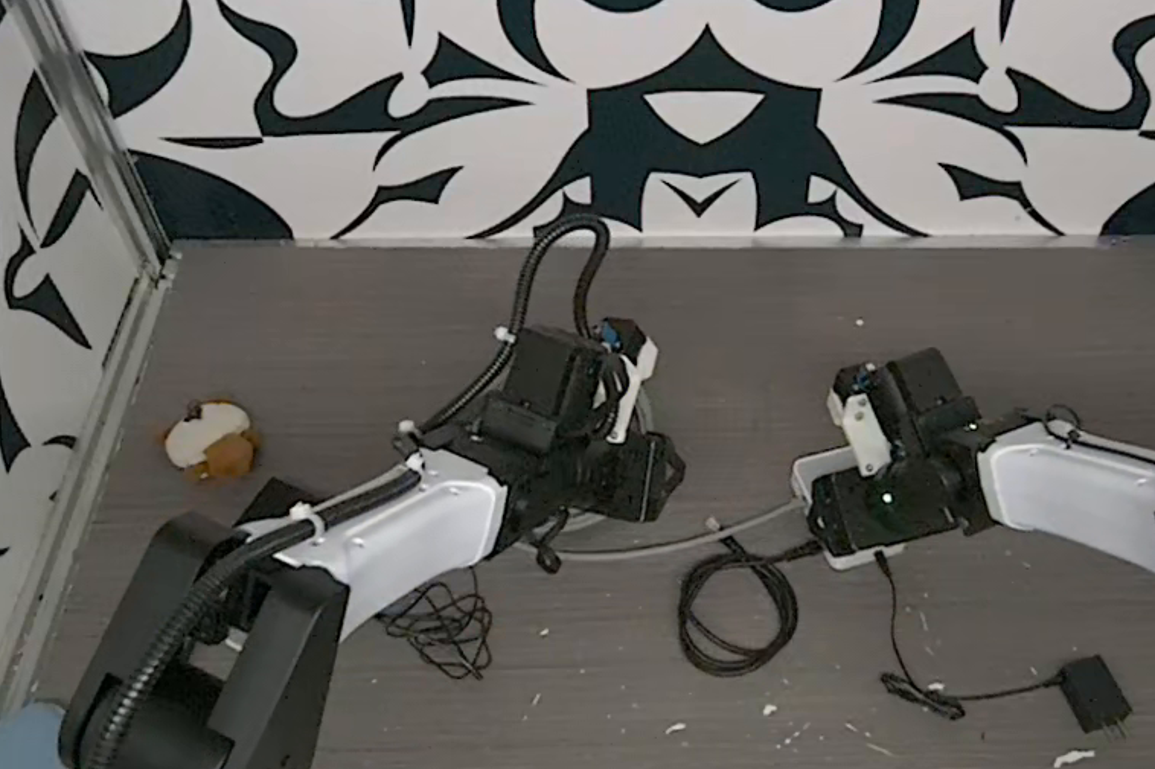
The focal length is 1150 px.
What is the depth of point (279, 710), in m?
0.48
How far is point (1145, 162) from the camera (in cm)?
121.5
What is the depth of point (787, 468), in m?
1.03
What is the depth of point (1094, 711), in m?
0.90
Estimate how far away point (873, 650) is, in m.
0.95
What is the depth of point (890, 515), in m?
0.89
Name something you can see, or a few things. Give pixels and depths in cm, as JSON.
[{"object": "brown white round toy", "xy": [215, 440], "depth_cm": 104.2}]
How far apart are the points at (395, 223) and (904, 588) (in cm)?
67.2
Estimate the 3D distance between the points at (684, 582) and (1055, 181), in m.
0.62
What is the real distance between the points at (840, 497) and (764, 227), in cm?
44.5
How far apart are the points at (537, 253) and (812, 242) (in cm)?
60.3
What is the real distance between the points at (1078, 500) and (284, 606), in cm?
43.3
